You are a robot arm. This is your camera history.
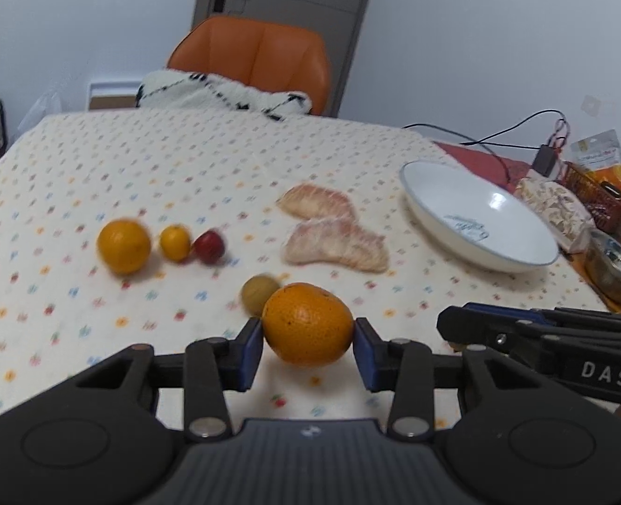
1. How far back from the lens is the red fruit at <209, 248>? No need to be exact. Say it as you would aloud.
nine inches
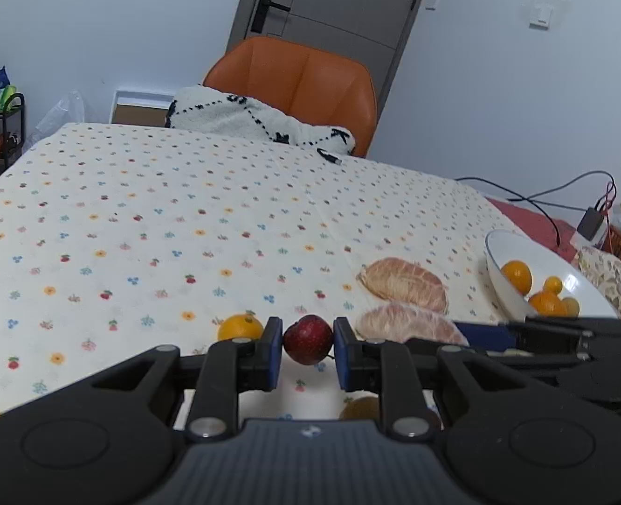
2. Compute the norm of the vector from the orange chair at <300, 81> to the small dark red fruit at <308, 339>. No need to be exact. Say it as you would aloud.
thirty-six inches
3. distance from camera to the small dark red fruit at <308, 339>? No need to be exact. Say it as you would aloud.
five inches
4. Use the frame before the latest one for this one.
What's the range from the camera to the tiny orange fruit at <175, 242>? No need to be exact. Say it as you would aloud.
nine inches
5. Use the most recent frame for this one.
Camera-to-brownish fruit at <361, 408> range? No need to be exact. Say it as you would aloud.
six inches
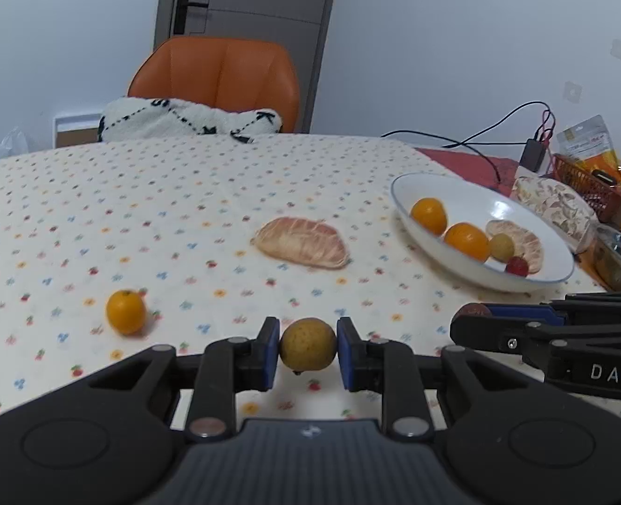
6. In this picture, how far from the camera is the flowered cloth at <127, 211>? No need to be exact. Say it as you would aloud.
eleven inches
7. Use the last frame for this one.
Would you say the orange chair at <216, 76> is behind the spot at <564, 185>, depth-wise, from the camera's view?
yes
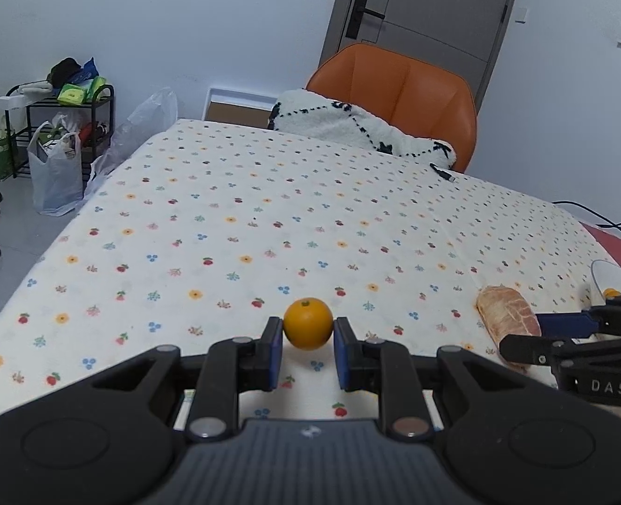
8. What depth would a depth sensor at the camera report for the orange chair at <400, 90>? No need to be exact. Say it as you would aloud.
thirty-five inches
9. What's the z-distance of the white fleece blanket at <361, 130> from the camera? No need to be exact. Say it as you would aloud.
thirty-two inches
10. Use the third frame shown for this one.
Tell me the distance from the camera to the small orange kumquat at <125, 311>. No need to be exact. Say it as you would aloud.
seven inches
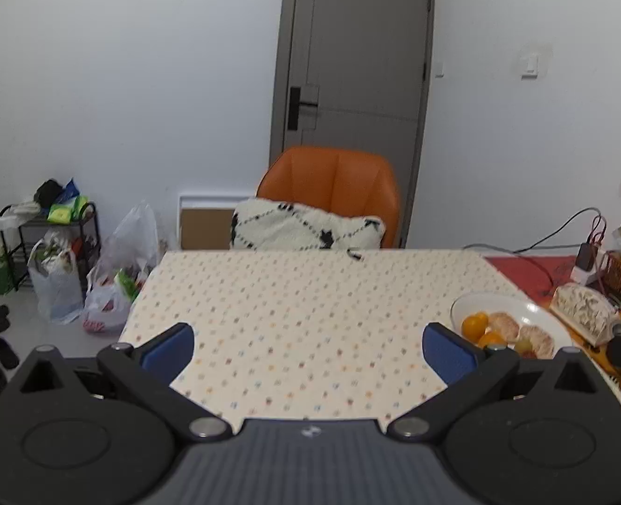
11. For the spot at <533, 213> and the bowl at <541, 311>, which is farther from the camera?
the spot at <533, 213>
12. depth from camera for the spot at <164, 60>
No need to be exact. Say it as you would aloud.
fifty-nine inches
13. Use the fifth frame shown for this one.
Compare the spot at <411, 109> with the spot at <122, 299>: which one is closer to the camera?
the spot at <122, 299>
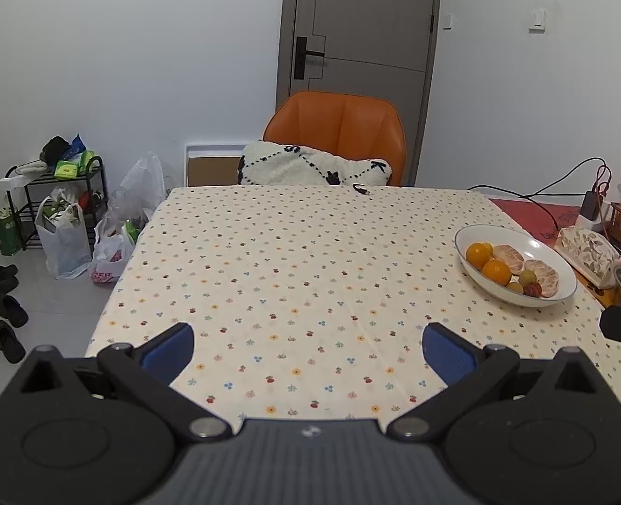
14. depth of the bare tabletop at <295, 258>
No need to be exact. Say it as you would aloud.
nineteen inches
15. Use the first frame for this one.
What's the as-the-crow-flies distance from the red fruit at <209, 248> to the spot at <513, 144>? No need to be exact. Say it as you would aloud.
forty-two inches
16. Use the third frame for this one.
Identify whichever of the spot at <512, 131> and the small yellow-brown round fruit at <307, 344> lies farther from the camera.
the spot at <512, 131>
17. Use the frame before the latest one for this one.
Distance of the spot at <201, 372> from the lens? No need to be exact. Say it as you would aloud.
fifteen inches
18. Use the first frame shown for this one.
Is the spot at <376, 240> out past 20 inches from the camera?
no
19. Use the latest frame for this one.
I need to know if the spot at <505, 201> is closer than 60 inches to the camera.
yes
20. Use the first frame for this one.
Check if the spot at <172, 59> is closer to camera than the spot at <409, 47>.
yes
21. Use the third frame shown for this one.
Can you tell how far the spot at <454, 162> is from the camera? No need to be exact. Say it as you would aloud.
twenty-five inches
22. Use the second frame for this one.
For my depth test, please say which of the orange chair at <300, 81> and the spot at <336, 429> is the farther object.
the orange chair at <300, 81>
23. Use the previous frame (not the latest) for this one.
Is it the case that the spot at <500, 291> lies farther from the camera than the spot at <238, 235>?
no
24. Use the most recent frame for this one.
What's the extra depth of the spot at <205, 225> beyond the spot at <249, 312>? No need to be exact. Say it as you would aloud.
six inches
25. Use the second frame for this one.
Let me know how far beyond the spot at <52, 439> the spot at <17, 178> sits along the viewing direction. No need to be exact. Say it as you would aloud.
eight inches
